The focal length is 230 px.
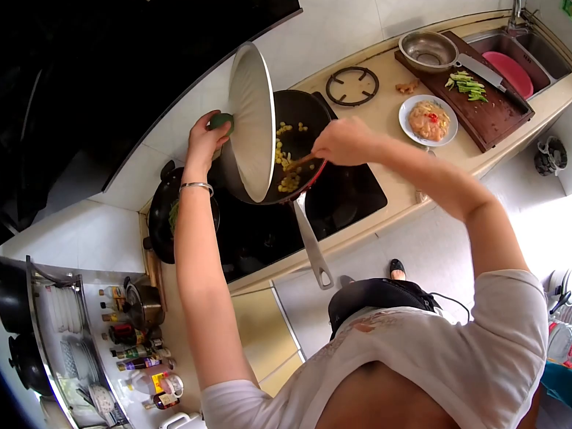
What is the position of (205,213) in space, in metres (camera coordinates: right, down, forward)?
(-0.125, -0.001, 0.334)

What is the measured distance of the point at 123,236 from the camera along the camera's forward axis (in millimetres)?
895

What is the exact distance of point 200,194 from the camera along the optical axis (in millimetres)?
335

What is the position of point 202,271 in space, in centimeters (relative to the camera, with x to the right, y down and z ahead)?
(-11.4, 7.7, 28.5)

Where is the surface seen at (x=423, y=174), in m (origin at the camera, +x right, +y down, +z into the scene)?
(0.181, -0.052, 0.256)

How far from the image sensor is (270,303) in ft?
4.07

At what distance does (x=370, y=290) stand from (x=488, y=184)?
1106 millimetres

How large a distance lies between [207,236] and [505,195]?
5.043ft

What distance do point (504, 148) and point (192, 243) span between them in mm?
765

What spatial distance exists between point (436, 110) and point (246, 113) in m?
0.51

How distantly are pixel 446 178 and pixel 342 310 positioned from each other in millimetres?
368

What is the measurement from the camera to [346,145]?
0.30 m

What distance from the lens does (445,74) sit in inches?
17.73

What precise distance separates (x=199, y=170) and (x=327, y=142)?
207 millimetres

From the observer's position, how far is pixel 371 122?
1.872 ft

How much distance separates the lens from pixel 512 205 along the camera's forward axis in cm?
88.0

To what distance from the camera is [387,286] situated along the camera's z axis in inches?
17.07

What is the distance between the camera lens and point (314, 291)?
123.4 cm
